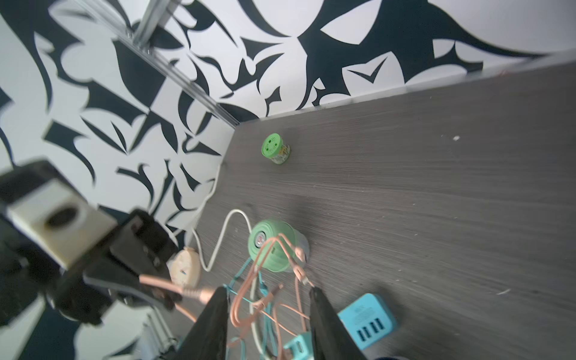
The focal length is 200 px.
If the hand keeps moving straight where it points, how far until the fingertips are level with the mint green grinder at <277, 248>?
7.8 inches
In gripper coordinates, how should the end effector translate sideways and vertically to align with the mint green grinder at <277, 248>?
0.1 inches to the left; 6.3 inches down
